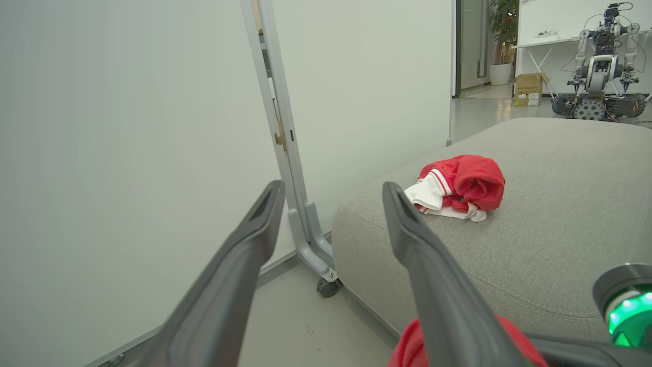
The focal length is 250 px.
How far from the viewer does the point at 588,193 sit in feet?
1.54

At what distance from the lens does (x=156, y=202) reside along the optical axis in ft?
2.00

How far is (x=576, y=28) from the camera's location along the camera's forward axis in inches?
99.81

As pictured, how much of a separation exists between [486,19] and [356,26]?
192.97 inches

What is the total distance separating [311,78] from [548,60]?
11.302 ft

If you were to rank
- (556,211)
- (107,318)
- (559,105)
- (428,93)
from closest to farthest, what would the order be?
1. (556,211)
2. (107,318)
3. (428,93)
4. (559,105)

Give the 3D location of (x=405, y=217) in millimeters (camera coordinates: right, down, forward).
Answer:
(26, 14, 84)

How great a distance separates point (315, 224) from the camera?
0.91 meters

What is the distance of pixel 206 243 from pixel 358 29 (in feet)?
2.83

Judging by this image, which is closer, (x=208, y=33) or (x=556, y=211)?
(x=556, y=211)

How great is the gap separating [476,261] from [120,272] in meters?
0.77

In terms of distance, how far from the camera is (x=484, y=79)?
4611 mm

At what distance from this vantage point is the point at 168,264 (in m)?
0.65

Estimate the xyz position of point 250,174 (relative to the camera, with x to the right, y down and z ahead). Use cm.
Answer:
(-22.8, -0.2, 74.5)

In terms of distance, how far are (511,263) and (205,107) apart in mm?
716

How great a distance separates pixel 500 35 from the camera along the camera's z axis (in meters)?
4.25

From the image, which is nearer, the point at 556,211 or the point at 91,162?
the point at 556,211

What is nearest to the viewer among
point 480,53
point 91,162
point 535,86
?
point 91,162

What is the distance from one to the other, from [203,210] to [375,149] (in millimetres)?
689

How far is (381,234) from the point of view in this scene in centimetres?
52.1

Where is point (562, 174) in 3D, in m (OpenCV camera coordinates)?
(0.535, -0.003, 0.549)

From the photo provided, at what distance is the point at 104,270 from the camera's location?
0.57m
